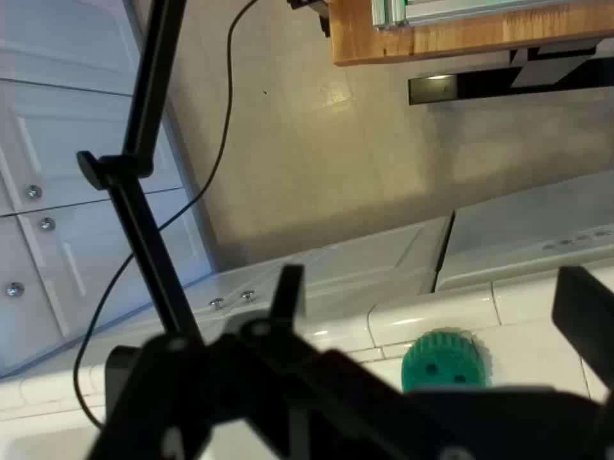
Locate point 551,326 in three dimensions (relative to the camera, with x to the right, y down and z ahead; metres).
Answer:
(0.281, 0.111, 0.520)

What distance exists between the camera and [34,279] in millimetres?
1159

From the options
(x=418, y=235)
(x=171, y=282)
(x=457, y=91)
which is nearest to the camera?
(x=171, y=282)

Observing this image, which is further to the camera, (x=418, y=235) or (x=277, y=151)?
(x=277, y=151)

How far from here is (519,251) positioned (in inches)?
26.78

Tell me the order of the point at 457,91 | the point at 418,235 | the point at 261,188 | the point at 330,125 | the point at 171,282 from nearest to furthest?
the point at 171,282
the point at 418,235
the point at 457,91
the point at 330,125
the point at 261,188

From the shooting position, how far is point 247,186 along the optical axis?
5.660 ft

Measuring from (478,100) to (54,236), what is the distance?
122.5cm

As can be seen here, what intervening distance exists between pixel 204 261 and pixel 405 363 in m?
1.274

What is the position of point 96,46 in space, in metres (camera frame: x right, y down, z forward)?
(-0.657, -0.576, 1.533)

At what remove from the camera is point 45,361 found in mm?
1079

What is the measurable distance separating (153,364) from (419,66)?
4.852 feet

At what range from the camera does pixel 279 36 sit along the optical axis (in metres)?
1.590

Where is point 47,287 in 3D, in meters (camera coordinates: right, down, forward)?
(-0.619, 0.138, 1.180)

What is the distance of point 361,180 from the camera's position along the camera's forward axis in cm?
156.0

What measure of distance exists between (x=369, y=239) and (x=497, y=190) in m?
0.423

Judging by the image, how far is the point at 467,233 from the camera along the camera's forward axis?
3.242 ft

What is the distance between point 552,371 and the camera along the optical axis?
52.7cm

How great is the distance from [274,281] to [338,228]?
521 mm

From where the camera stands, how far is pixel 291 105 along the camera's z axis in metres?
1.610

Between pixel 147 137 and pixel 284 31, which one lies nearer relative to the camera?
pixel 147 137

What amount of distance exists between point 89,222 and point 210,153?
0.571 m
